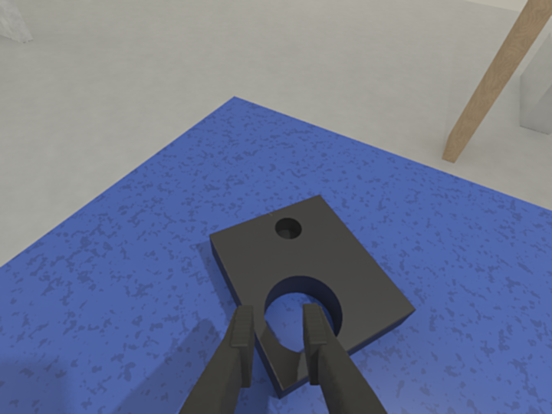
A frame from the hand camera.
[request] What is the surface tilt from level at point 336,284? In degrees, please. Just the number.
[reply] 0
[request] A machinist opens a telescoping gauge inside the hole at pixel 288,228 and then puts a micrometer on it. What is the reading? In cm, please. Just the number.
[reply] 1.7
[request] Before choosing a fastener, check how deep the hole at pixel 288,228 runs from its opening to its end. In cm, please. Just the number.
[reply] 1.3
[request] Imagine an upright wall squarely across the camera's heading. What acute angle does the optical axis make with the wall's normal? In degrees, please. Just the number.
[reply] 49
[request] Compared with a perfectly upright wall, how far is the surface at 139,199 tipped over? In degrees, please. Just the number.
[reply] 90
